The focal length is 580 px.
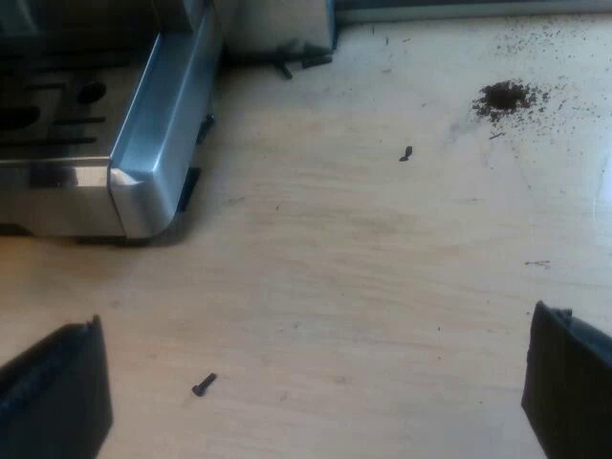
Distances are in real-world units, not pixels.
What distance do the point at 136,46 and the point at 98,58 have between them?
0.086ft

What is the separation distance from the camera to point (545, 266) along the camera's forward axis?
1.023 ft

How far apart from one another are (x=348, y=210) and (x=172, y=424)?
0.509 feet

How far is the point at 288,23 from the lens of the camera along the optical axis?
1.369ft

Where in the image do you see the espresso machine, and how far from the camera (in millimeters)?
(143, 163), 321 millimeters

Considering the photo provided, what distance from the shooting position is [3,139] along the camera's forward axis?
1.144 feet

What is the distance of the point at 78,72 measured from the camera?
0.375 m

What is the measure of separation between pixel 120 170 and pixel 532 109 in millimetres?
257

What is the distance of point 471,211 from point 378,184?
5.9 cm

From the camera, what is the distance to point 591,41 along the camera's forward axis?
408mm

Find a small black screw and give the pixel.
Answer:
[203, 384]

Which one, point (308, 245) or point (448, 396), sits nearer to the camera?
point (448, 396)

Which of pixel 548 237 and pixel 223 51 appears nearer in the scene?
pixel 548 237

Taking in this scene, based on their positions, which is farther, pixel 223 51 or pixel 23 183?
pixel 223 51

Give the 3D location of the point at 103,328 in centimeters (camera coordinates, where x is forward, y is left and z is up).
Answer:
(33.1, 11.9, -5.0)

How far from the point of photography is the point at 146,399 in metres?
0.302

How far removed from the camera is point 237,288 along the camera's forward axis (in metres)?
0.333

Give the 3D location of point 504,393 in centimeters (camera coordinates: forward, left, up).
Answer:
(27.6, -8.9, -7.2)

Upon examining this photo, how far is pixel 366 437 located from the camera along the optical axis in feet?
0.899
